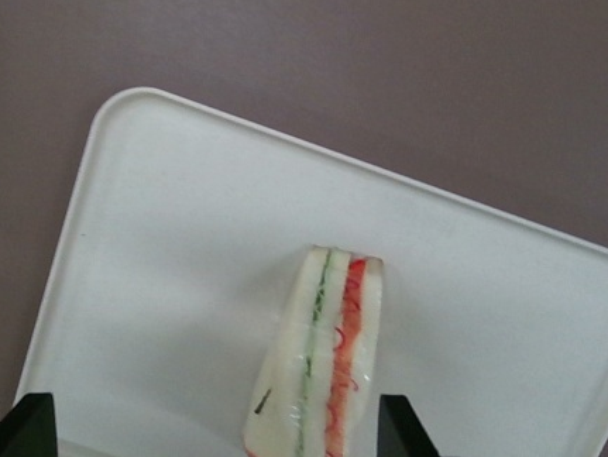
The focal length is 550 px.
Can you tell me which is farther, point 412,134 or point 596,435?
point 596,435

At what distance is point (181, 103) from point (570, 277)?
26.8 cm

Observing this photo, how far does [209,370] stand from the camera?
36.1 cm

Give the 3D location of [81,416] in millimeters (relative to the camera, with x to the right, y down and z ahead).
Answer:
(-153, 129, 363)

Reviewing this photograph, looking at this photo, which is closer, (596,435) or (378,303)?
(378,303)

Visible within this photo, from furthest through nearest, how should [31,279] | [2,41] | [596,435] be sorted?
[596,435]
[31,279]
[2,41]

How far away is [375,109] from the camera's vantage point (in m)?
0.338

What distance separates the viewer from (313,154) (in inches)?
13.39

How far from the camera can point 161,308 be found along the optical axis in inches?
13.88

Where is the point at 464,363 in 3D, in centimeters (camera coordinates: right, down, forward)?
(10.5, 8.8, 36.7)

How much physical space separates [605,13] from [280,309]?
0.264 meters

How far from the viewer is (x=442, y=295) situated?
1.176 ft

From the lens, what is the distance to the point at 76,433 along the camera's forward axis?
14.36 inches

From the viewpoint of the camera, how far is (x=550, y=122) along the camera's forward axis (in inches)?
13.54

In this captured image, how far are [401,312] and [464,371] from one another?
0.059 metres

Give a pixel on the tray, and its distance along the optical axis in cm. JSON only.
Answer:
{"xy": [174, 248], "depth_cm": 34.6}

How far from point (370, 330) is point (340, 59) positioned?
162mm

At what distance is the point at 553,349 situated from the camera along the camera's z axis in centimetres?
36.8
